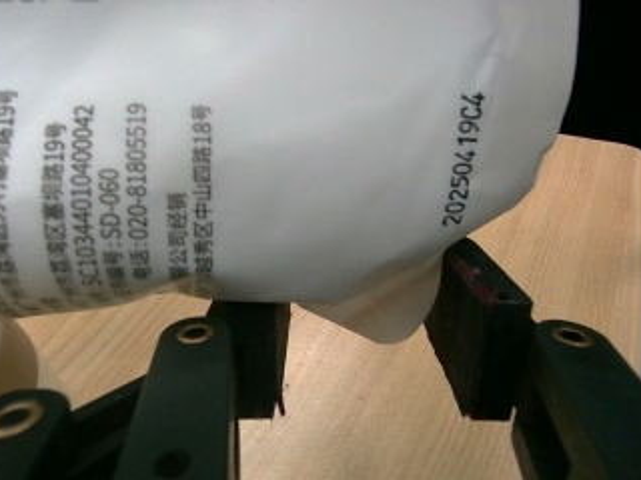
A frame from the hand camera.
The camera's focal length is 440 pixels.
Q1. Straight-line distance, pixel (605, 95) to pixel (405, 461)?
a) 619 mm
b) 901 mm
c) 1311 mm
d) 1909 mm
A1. b

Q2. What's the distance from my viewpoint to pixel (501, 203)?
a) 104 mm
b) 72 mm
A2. b

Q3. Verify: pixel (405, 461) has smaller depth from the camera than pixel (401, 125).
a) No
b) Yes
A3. a

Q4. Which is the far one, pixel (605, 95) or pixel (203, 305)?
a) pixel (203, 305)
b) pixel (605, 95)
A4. b

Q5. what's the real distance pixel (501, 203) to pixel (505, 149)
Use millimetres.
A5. 9 mm

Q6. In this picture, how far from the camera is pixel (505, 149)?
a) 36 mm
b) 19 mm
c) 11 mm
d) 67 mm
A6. d

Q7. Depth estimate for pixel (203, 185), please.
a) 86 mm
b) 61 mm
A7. b

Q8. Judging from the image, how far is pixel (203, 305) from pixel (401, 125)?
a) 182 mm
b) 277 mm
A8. a

